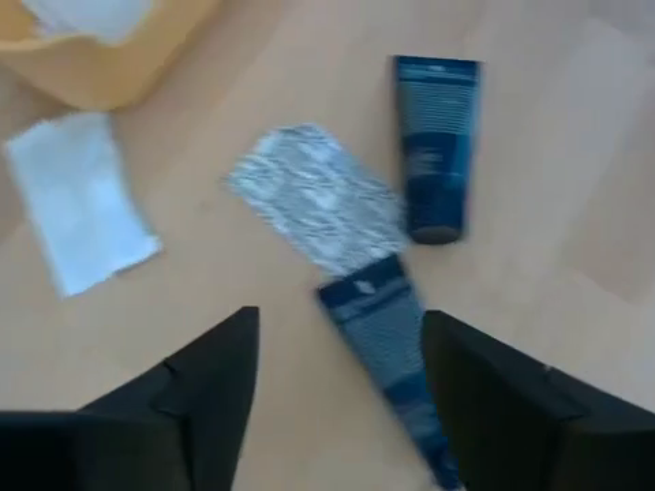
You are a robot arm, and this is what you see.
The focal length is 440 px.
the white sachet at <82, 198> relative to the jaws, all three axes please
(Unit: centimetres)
12.0 left, 0.4 up, 12.1 forward
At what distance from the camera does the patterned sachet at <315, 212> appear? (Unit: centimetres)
22.3
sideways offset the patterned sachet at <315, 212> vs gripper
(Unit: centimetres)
0.2 left
